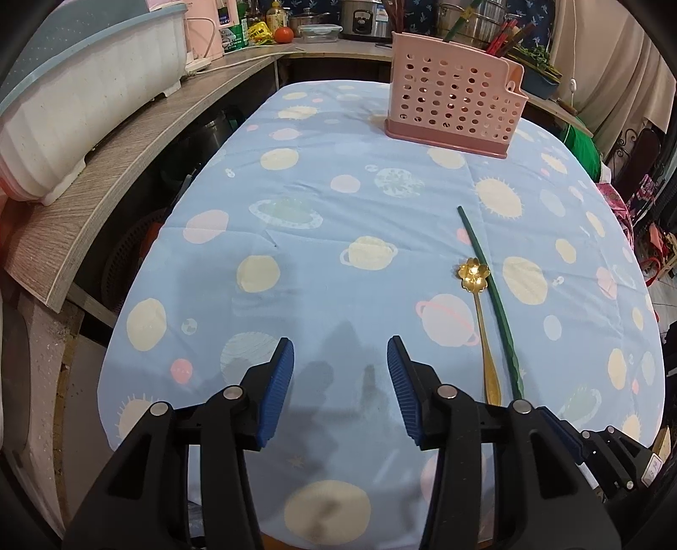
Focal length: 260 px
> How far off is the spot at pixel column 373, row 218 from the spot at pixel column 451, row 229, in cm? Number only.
7.3
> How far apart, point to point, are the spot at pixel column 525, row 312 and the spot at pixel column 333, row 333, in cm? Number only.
16.0
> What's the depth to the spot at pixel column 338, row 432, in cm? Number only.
13.8
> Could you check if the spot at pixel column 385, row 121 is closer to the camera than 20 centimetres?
no
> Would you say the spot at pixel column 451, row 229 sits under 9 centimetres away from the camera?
no
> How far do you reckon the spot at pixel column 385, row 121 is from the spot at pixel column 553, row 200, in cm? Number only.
26.7
